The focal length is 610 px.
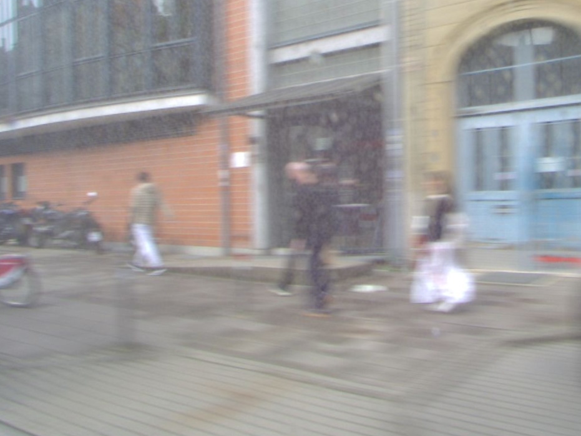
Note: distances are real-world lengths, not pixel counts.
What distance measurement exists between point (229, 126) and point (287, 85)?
1.56m

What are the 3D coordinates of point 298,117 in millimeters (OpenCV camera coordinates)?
(199, -1927, 12313)

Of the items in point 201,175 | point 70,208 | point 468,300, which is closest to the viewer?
point 468,300

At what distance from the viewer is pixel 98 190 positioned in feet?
55.3

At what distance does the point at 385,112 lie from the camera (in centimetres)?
1079

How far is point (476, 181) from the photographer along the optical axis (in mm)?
9611

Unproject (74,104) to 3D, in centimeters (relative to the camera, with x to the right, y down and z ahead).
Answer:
(-508, -263, 1568)

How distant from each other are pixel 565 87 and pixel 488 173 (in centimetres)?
383

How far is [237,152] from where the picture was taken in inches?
514

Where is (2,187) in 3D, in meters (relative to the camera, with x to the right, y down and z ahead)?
(-8.97, -0.95, 21.07)

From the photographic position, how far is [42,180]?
18.9 metres

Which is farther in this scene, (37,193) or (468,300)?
(37,193)

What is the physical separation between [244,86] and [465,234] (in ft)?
24.4

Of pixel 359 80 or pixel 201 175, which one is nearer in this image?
pixel 359 80

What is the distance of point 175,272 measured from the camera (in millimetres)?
11293

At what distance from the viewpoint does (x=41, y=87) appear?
644 inches

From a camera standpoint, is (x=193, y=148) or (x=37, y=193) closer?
(x=193, y=148)

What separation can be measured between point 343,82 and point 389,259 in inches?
121

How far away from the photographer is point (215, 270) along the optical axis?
10553mm

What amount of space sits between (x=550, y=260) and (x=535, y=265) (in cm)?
28

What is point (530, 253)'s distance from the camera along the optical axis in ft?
29.3

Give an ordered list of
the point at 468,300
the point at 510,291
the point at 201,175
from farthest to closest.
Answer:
the point at 201,175, the point at 510,291, the point at 468,300

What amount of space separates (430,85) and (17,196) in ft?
48.8
